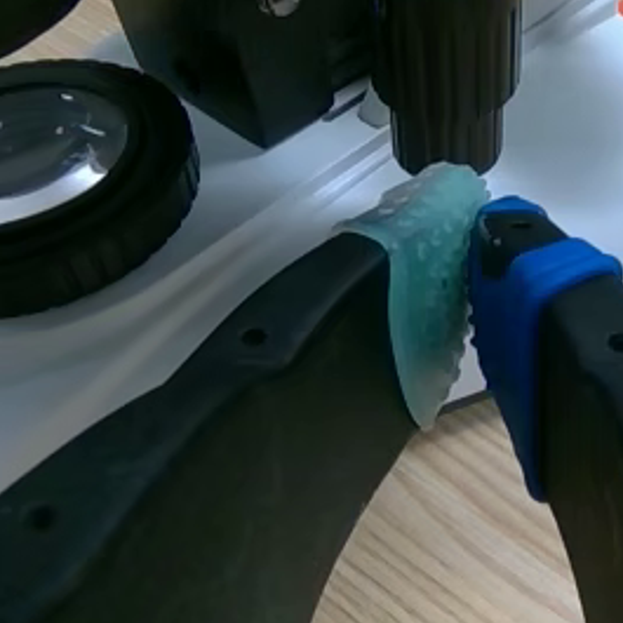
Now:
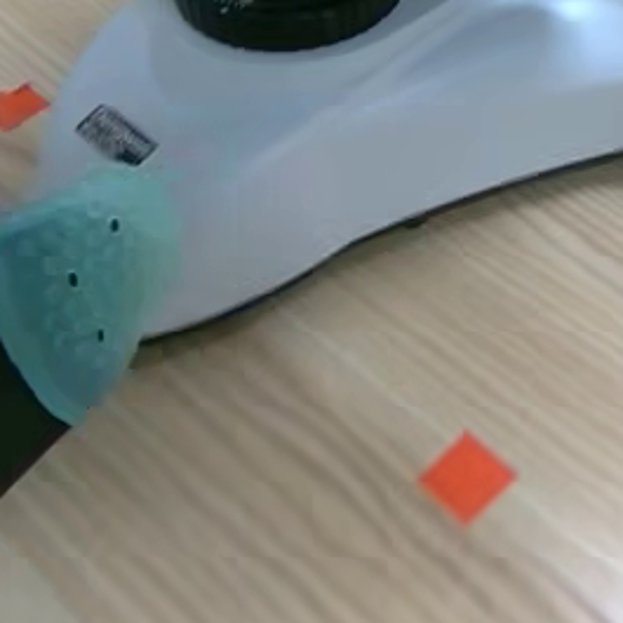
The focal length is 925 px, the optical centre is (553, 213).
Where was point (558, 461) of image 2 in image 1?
out of view
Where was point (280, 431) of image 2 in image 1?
out of view
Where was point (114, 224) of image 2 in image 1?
out of view
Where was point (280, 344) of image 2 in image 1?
out of view
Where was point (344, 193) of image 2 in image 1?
hidden
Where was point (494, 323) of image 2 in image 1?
out of view
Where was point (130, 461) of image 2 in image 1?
out of view
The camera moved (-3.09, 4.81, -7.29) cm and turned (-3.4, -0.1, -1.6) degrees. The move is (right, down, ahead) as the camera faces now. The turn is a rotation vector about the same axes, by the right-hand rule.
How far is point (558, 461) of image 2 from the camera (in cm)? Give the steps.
In image 1: out of view, so can't triangulate
Estimated depth ≈ 24.7 cm
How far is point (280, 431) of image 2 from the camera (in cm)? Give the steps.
In image 1: out of view, so can't triangulate
Estimated depth ≈ 24.8 cm
